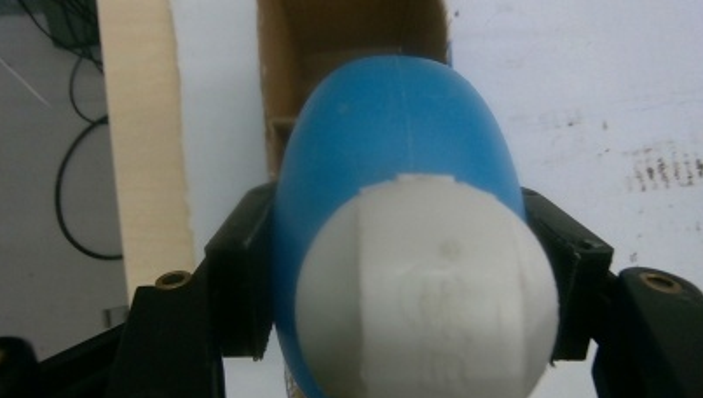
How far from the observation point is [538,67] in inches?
13.61

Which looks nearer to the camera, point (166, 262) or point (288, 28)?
point (288, 28)

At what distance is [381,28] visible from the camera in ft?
0.961

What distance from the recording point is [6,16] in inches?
38.94

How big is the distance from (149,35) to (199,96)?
0.259ft

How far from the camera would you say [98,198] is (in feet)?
3.231

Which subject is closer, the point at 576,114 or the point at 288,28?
the point at 288,28

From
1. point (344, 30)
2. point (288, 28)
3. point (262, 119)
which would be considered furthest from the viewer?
point (262, 119)

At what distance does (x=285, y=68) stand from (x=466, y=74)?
0.629 ft

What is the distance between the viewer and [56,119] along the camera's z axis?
38.85 inches

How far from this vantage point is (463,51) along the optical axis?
34.8cm

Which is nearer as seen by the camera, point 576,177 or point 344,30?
point 344,30

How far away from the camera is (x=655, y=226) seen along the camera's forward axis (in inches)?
13.49

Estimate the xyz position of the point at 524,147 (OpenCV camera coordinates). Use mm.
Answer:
(159, -47, 345)

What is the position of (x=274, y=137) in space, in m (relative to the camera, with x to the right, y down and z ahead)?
(-0.036, -0.029, 0.178)

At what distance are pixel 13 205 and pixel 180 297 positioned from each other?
1.264m

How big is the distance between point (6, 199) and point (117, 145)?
0.944 metres

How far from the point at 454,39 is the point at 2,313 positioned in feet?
4.226

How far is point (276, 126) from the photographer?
0.576 ft

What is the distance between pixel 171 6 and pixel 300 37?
0.152 m

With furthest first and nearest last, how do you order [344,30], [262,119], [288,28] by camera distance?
[262,119] > [344,30] > [288,28]

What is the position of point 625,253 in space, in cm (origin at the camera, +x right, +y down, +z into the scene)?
(25.0, 5.0, 34.3)

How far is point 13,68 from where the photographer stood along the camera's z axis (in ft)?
3.250
